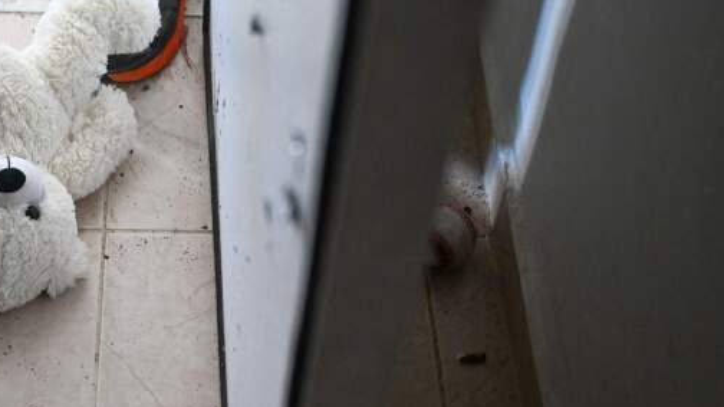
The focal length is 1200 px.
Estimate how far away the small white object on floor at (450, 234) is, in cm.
143.2
